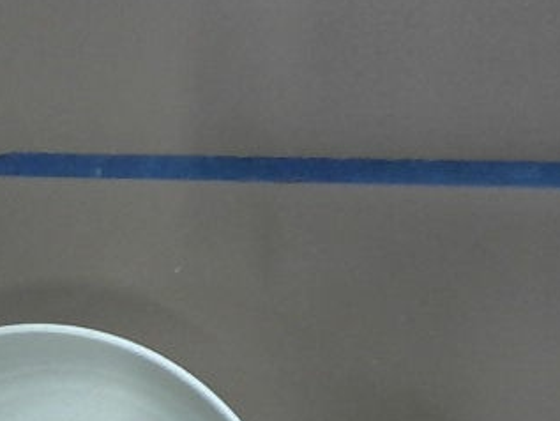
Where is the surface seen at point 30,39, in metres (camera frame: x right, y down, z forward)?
(-0.102, -0.070, 0.345)

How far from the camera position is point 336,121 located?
0.318m

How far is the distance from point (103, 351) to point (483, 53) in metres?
0.184

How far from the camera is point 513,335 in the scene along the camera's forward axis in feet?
0.990

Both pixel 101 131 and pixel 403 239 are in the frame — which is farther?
pixel 101 131

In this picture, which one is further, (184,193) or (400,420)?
(184,193)

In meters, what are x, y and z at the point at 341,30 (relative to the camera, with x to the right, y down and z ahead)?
(0.024, -0.070, 0.319)

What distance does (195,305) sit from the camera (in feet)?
1.076

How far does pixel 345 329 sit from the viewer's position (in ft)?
1.033

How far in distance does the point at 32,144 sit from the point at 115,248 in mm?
56

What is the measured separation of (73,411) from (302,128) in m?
0.146

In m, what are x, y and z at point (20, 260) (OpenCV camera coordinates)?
(-0.106, 0.021, 0.343)

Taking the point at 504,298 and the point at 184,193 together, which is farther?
the point at 184,193

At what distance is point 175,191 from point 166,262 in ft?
0.094

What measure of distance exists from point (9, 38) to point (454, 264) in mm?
204

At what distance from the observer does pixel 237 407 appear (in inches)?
12.74

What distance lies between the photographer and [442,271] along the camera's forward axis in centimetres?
30.8

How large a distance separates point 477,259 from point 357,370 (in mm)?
63

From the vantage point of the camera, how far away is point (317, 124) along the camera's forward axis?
1.048ft

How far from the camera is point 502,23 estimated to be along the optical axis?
30.7 centimetres

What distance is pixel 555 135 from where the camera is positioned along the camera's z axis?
0.989 feet
